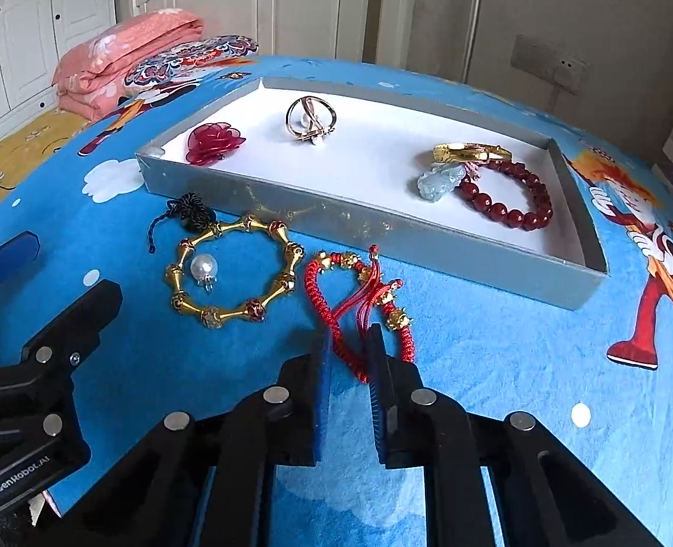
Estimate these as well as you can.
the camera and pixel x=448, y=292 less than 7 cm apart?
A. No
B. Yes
A
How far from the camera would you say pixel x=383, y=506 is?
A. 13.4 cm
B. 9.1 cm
B
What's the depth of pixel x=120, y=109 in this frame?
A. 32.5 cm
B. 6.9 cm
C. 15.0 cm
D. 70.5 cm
A
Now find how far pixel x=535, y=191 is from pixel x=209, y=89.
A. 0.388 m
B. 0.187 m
A
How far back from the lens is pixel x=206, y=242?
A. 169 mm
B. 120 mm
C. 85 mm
A
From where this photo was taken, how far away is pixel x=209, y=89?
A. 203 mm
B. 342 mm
B
